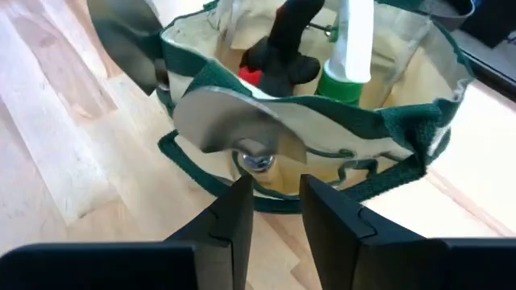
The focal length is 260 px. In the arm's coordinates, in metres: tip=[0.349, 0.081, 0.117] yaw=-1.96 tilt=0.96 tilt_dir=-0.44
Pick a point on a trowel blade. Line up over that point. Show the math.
Trowel blade: pixel (238, 125)
Going straight down, the gripper lands at: (259, 254)
Error right in the picture ≈ -0.020 m
Error up in the picture ≈ 0.027 m
Picture right, in the arm's axes = (cos(yaw), sin(yaw)) = (cos(-1.96), sin(-1.96)) = (-0.379, -0.925)
Picture up, in the arm's axes = (-sin(yaw), cos(yaw)) = (0.925, -0.379)
Move = error right × picture right + error up × picture up = -0.020 × (-0.379, -0.925) + 0.027 × (0.925, -0.379) = (0.033, 0.008) m
Goal = tip + move = (0.349, 0.081) + (0.033, 0.008) = (0.382, 0.089) m
Distance to move = √(0.033² + 0.008²) = 0.034 m
Already lined up (within 0.02 m)? 0.034 ≥ 0.02, so no
